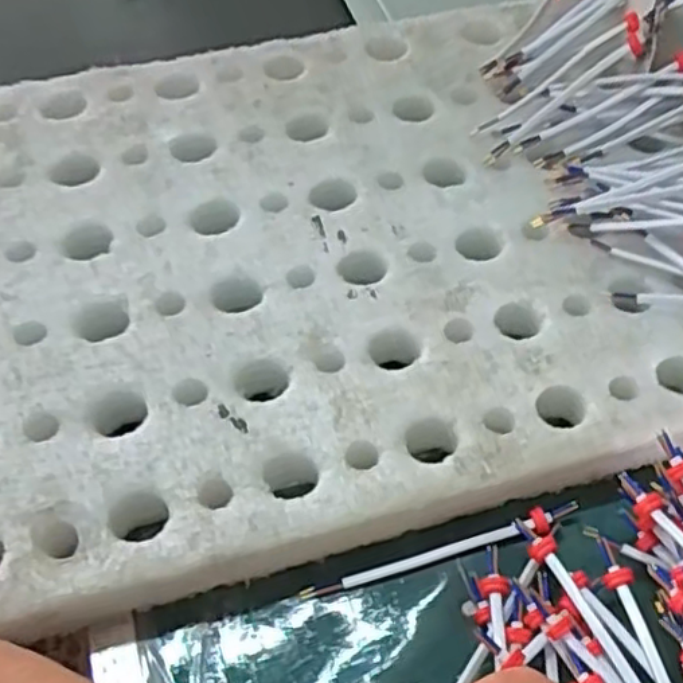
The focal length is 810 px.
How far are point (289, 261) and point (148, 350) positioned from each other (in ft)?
0.302

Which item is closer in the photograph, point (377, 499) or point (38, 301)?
point (377, 499)

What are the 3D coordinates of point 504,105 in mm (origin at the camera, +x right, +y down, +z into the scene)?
(110, -152, 552)

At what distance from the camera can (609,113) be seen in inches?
20.74

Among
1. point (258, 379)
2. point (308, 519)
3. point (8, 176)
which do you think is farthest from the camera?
point (8, 176)

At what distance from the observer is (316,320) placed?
0.449 meters

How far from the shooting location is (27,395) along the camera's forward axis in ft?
1.396

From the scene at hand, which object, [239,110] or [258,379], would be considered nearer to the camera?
[258,379]

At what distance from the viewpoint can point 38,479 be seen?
393mm

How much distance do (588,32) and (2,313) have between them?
1.301ft

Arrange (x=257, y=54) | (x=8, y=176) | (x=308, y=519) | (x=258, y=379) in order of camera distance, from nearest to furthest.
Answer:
(x=308, y=519), (x=258, y=379), (x=8, y=176), (x=257, y=54)

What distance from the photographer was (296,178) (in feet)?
1.707

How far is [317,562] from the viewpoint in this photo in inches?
15.23

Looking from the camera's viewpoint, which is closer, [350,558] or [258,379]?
[350,558]

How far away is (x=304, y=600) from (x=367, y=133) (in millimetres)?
302

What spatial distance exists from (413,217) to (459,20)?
0.645 feet

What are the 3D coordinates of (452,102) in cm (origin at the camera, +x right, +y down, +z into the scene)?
(7.6, -15.3, 55.8)

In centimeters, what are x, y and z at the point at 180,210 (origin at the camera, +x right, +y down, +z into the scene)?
(-8.9, -7.2, 50.9)

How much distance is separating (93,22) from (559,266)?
0.544 m

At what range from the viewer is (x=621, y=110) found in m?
0.526

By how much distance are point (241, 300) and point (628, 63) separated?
0.289m

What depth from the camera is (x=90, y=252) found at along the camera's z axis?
1.607 ft

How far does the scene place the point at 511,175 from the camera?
52.0 centimetres
